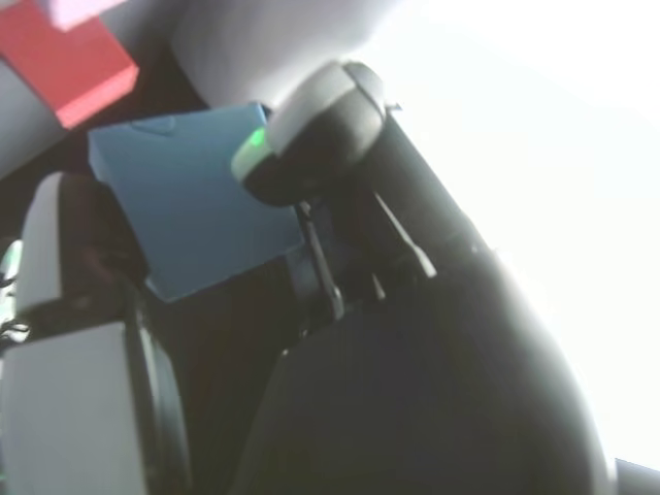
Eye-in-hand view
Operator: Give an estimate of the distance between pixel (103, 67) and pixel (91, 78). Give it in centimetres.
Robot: 1.1 centimetres
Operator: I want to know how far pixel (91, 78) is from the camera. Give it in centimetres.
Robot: 22.1 centimetres
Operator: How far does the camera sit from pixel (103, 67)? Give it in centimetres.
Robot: 22.3 centimetres
